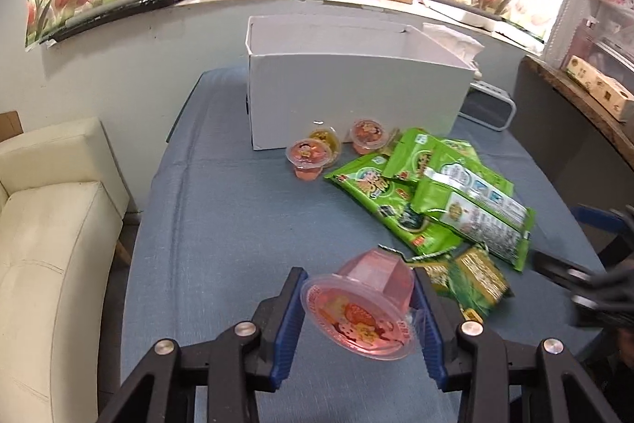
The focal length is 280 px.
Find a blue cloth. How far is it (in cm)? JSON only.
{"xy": [229, 217], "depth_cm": 25.2}
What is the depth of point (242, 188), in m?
0.278
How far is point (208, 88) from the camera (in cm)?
41.0
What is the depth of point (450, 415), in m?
0.166
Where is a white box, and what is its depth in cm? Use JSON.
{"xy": [337, 72], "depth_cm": 28.0}
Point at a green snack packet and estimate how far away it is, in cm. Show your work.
Pixel: (383, 197)
Endpoints: (349, 162), (452, 246)
Span in pixels = sqrt((452 - 349)^2 + (246 - 162)^2) = 133 px
Real span ≈ 14.2 cm
Depth = focal length * real span / span in pixels = 280 * 14.2 / 133 = 29.9 cm
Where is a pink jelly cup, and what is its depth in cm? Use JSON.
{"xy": [308, 155], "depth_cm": 28.7}
